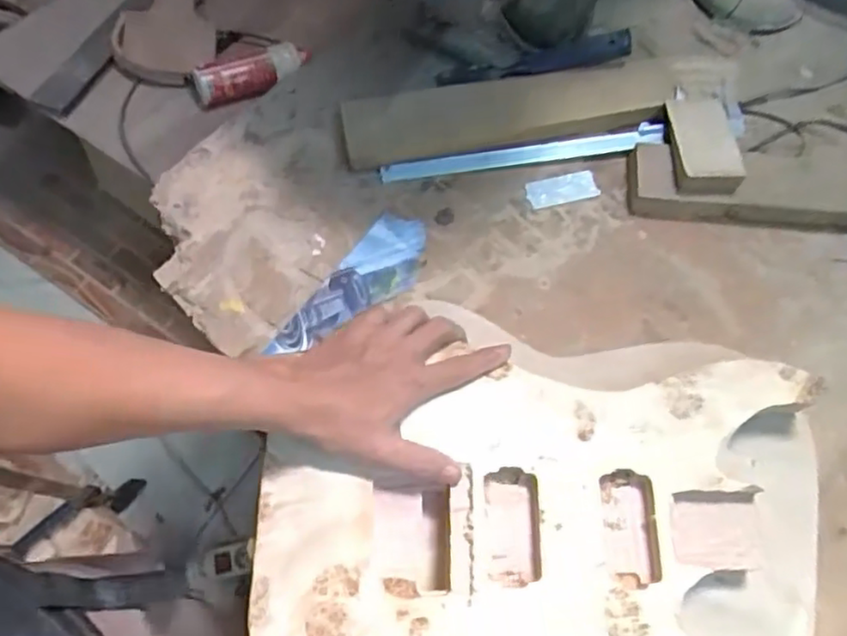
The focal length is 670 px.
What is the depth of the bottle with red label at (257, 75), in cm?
114.0
